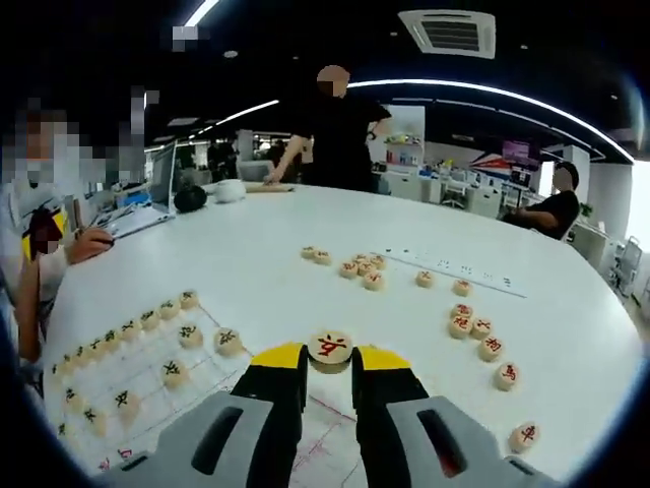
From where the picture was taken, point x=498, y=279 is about 28.0 cm away.
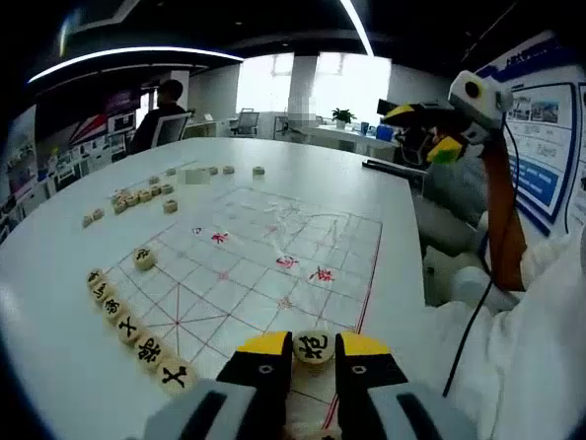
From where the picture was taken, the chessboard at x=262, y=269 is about 18.6 cm away.
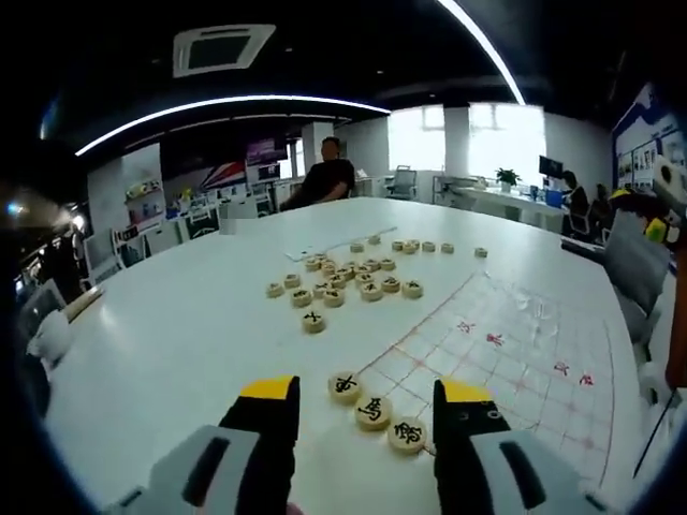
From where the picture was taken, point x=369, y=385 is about 17.0 cm away.
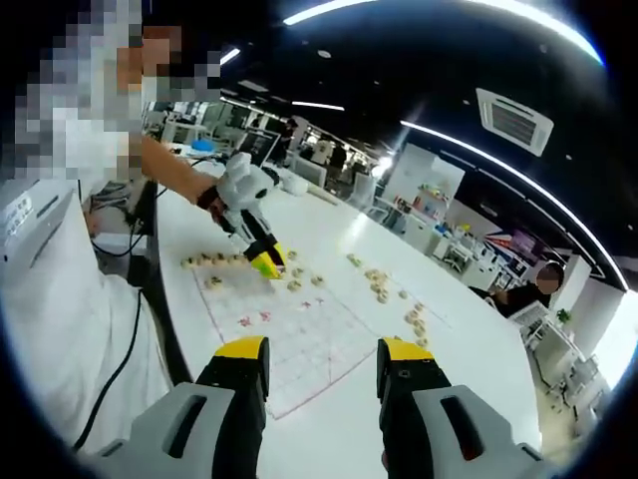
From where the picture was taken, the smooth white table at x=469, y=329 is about 50.5 cm away.
